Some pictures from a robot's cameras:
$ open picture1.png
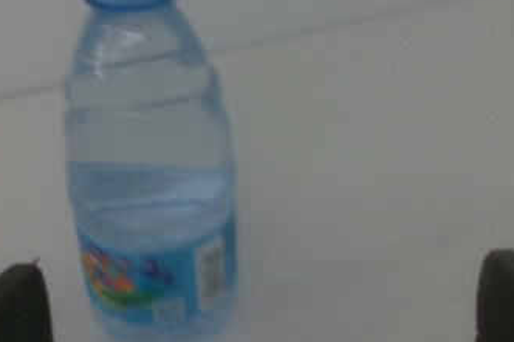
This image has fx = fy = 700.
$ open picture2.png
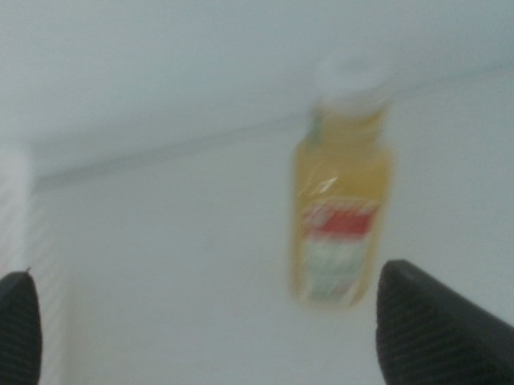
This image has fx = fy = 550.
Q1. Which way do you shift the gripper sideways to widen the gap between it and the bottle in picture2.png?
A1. left

